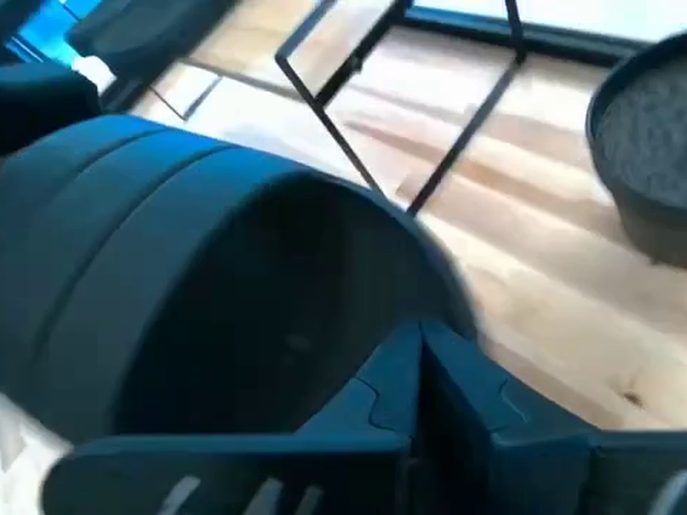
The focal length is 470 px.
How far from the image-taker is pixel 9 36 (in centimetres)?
88.0

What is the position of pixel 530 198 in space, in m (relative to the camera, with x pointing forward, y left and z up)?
(0.348, -0.145, 0.046)

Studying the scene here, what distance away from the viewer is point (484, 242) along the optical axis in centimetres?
34.9

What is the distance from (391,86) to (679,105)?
29.8 centimetres

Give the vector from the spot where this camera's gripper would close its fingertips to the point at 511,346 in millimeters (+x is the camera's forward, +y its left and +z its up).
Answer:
(198, -94, -41)

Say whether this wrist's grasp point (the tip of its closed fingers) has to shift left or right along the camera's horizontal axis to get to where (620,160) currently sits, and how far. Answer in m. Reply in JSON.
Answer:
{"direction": "right", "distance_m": 0.124}

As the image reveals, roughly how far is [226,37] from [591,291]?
0.329 metres

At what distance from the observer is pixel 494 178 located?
370 mm

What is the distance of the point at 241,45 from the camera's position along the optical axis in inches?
13.89

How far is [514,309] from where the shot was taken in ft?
1.036

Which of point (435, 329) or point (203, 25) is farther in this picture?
point (203, 25)

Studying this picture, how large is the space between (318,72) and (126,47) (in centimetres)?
18.0

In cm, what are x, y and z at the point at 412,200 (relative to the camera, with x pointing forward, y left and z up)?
(39.7, -6.1, 4.9)

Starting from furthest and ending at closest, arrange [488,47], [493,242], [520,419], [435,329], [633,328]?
1. [488,47]
2. [493,242]
3. [633,328]
4. [435,329]
5. [520,419]

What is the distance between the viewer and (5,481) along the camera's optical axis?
46.1cm

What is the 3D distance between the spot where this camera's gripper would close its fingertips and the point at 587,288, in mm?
241

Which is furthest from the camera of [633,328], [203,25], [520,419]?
[203,25]

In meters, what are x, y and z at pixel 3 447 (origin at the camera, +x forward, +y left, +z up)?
(0.486, 0.335, -0.188)

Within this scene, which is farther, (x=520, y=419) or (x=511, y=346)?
(x=511, y=346)

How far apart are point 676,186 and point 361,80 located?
14.27 inches

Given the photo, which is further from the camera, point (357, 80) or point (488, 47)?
point (357, 80)

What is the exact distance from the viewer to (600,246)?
0.308 m

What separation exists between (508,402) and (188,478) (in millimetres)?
46

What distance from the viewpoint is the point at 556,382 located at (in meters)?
0.283

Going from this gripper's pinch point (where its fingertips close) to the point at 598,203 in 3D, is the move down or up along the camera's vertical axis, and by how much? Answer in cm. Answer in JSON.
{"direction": "up", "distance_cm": 5.8}

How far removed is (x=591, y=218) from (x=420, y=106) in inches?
7.96

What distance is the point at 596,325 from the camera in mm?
287
